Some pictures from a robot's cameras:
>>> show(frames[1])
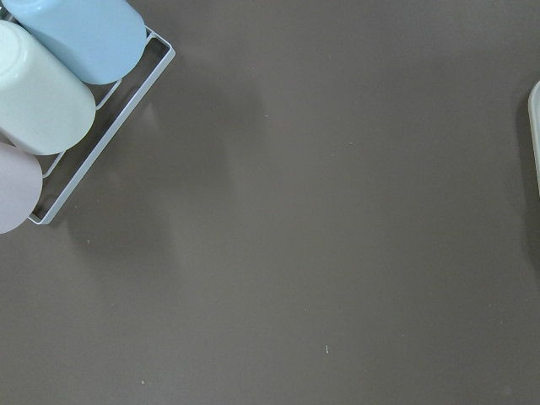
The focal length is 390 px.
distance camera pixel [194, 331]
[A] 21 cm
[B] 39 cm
B
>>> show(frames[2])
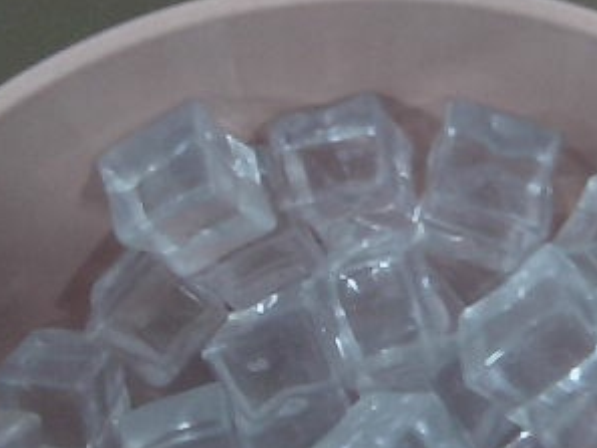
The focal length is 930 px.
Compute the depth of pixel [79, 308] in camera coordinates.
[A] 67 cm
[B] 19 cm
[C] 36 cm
B
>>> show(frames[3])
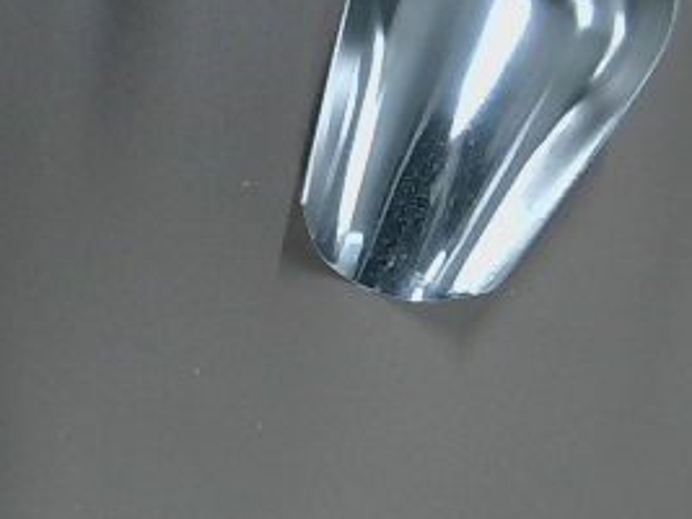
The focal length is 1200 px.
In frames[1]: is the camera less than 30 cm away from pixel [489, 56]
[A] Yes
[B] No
B
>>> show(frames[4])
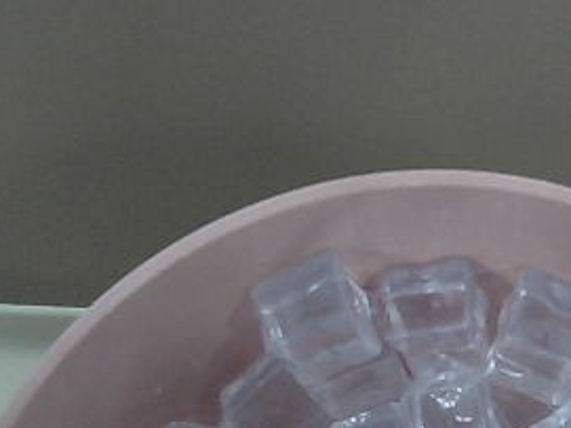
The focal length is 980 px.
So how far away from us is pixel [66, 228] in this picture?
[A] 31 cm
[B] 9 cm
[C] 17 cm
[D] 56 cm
A
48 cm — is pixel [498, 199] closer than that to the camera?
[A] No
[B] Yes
B
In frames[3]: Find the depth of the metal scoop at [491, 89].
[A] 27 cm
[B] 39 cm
B
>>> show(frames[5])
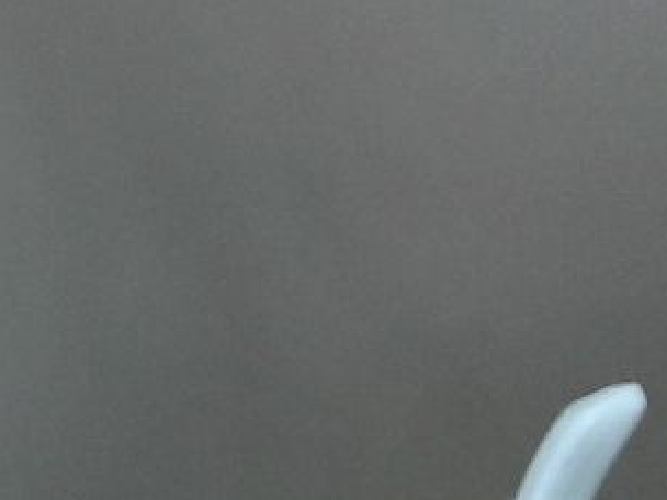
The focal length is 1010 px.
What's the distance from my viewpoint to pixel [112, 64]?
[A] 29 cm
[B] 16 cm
A
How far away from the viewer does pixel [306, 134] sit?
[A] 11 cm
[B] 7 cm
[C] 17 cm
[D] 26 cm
D
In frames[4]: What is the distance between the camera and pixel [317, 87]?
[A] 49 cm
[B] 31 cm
B
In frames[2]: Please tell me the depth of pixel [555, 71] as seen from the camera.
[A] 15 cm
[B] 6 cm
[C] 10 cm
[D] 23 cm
A
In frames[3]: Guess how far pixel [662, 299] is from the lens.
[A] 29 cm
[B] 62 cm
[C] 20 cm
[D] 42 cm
D
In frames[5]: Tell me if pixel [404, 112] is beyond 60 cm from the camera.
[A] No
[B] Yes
A
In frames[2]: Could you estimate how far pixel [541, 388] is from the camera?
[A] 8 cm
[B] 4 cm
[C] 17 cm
C
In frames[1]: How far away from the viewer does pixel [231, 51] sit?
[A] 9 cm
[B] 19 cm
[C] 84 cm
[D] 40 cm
D
